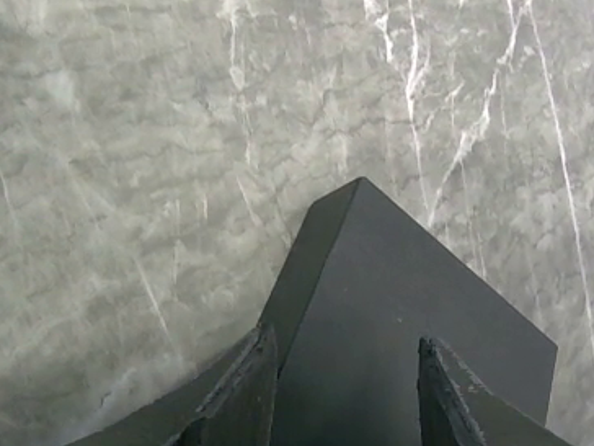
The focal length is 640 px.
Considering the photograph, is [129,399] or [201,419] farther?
[129,399]

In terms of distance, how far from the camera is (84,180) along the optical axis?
0.543ft

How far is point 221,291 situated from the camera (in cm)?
17.7

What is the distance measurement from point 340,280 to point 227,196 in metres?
0.043

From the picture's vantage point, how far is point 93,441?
8.5 centimetres

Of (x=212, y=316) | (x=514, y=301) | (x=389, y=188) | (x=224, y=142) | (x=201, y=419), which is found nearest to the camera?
(x=201, y=419)

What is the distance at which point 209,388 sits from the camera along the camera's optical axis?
0.347ft

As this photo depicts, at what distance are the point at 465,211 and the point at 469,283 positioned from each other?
0.192 ft

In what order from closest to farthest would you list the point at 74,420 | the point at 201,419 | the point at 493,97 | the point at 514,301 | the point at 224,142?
the point at 201,419, the point at 74,420, the point at 224,142, the point at 514,301, the point at 493,97

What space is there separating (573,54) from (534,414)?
0.761 ft

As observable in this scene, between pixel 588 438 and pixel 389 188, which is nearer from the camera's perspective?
pixel 389 188

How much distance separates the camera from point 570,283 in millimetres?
279

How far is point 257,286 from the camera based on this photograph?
0.184m

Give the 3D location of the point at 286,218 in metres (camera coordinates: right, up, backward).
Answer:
(-0.003, 0.001, -0.198)

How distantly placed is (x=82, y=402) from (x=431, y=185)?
14.8 cm

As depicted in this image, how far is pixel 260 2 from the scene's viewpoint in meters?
0.220

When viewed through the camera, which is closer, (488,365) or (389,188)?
(488,365)

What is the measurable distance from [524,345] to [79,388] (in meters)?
0.137

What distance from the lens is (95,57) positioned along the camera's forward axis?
17.8 cm

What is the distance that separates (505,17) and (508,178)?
0.092 meters

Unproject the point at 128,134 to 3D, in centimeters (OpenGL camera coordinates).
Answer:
(-4.4, 2.3, -17.7)

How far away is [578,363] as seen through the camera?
0.866ft

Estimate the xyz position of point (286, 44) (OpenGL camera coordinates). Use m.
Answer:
(-0.003, 0.059, -0.221)
